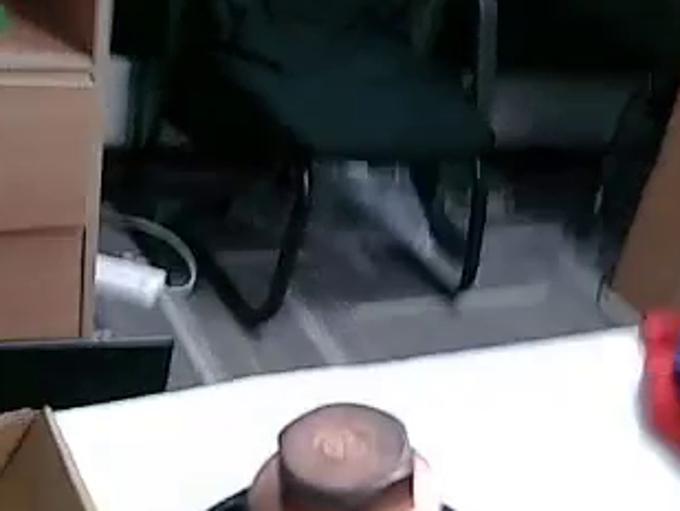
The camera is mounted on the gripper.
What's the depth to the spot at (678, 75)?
261.7 cm
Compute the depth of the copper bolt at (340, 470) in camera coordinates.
11.3 cm
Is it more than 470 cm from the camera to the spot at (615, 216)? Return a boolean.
false
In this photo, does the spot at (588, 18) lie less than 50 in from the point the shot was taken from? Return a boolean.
false
